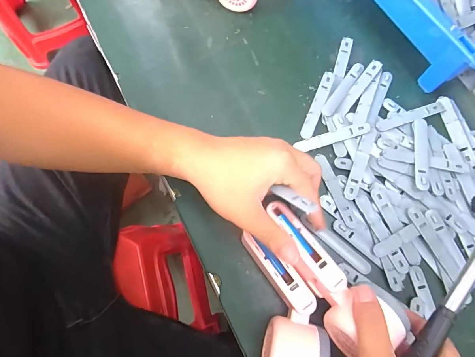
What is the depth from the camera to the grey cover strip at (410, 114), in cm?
38.4
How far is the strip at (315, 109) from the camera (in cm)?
39.3
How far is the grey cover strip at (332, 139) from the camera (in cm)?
37.7
